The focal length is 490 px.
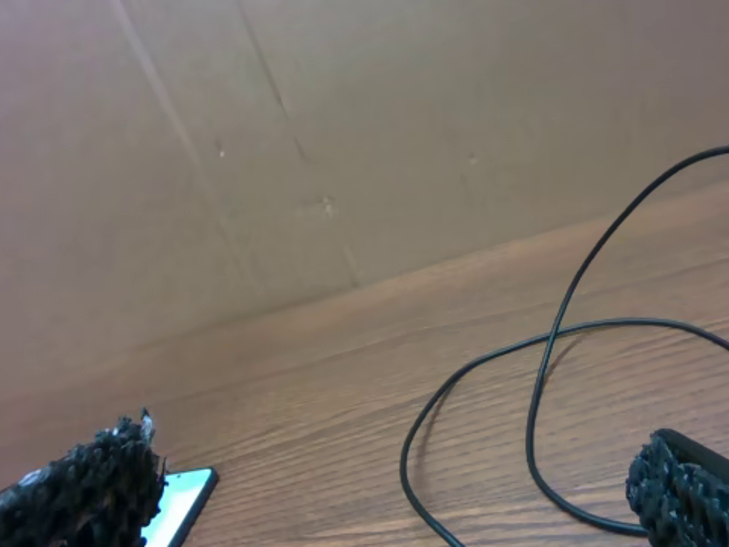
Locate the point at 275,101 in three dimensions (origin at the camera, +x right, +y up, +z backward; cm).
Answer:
(-10.3, 20.3, -59.0)

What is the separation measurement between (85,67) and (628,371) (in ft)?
2.19

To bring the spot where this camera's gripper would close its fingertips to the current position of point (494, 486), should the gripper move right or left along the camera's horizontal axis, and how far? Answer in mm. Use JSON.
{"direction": "right", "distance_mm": 74}

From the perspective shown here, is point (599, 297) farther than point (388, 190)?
No

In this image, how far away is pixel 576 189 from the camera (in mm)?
566

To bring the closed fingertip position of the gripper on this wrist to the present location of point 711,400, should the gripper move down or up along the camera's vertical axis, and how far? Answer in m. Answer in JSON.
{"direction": "down", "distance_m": 0.046}

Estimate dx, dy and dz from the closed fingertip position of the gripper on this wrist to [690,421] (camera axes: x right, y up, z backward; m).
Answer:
(0.192, -0.057, -0.191)

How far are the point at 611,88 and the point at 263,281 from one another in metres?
0.49

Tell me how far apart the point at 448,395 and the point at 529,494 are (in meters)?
0.12

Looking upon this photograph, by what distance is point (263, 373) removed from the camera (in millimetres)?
559

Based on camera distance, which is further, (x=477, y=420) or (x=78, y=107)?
(x=78, y=107)

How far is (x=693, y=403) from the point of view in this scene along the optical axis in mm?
295

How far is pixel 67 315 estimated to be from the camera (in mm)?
769

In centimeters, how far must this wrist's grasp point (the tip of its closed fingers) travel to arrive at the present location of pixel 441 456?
27.0

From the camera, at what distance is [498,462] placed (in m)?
0.32

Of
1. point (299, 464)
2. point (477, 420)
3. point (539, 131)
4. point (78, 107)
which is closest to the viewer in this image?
point (477, 420)

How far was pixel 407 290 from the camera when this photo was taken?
1.953 feet

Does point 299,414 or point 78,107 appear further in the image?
point 78,107

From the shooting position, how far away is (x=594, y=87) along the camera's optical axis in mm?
520

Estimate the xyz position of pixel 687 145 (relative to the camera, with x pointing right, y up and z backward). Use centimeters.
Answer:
(36.6, 14.6, -52.5)

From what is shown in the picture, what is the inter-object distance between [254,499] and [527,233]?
0.42m

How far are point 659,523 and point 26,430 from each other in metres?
0.78

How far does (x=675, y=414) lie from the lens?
29.4cm

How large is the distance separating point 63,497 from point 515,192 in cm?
57.2

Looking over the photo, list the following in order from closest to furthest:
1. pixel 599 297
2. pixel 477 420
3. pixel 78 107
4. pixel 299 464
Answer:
pixel 477 420 < pixel 299 464 < pixel 599 297 < pixel 78 107

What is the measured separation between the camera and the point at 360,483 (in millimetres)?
354

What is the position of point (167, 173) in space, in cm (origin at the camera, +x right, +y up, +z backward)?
(-24.9, 12.7, -65.0)
